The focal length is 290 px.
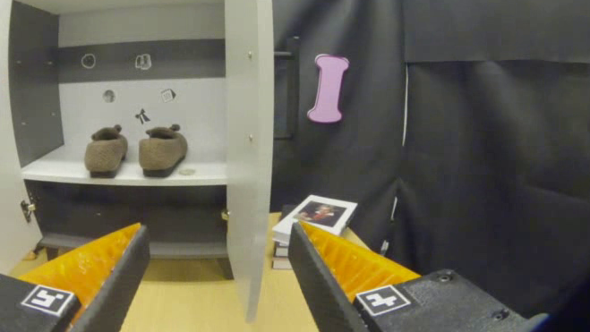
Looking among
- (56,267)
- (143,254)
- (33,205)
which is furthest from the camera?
(33,205)

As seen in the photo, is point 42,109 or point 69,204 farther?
point 69,204

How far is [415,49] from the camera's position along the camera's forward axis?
108.2 cm

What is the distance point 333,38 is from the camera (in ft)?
3.460

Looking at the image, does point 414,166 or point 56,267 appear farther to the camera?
point 414,166

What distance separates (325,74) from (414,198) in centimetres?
74.2

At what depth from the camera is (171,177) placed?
0.533m

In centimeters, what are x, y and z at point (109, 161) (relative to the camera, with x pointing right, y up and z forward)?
(-35.6, -0.2, 47.5)

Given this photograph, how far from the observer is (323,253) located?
12.9 cm

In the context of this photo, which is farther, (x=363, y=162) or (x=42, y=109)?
(x=363, y=162)

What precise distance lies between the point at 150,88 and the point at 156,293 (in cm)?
61.3

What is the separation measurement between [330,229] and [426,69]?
0.820 m

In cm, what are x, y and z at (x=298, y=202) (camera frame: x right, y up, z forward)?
(2.1, -17.7, 121.3)

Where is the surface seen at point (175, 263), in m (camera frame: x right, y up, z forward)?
(-0.289, -0.305, 0.671)

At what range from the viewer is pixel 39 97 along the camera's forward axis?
46.9 centimetres

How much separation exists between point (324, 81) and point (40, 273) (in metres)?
1.110

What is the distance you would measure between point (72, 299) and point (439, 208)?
1.253 meters

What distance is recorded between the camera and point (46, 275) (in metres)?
0.071

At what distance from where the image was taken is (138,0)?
517 mm

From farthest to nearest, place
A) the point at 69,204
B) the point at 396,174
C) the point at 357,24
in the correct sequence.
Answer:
1. the point at 396,174
2. the point at 357,24
3. the point at 69,204

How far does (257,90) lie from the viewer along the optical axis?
0.875ft

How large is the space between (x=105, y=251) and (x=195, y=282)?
0.606 meters

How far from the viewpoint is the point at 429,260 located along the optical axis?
1124 mm
